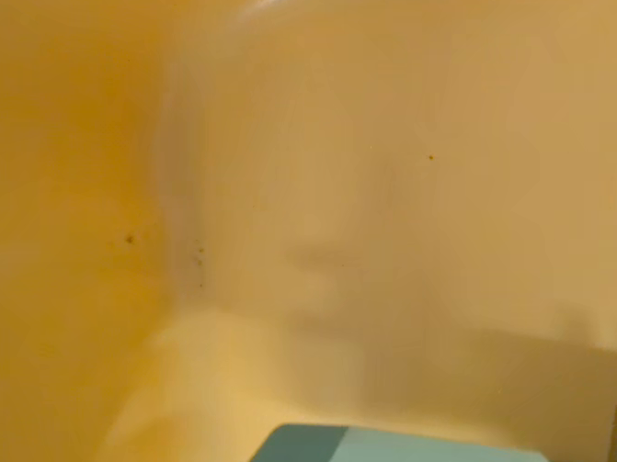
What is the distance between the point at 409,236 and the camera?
131 millimetres

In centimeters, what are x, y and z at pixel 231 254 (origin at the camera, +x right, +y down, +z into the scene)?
(-1.6, 0.5, 14.3)

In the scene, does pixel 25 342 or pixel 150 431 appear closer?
pixel 25 342

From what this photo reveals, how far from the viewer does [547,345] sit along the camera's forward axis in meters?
0.12

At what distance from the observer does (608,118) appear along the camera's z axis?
0.12 metres

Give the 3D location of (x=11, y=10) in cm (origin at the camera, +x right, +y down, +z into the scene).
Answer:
(-4.6, -3.3, 10.7)

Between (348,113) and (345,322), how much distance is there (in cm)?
4.3

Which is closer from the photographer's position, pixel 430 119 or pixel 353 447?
pixel 353 447

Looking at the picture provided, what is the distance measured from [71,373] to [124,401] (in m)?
0.01

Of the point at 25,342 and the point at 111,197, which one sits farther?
the point at 111,197

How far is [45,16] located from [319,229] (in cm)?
6.2

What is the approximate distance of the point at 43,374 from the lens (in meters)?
0.11

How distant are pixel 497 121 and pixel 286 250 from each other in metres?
0.05

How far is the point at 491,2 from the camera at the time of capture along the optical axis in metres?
0.12

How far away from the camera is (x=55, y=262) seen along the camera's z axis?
0.394 feet

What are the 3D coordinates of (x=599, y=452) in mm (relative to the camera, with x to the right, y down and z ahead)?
(61, 43, 121)

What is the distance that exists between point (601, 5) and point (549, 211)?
3.9 centimetres

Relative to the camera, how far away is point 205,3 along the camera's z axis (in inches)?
5.30

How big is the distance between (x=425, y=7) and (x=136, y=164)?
0.07 metres

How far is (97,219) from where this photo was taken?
13.1cm

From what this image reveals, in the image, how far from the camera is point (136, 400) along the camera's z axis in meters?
0.13
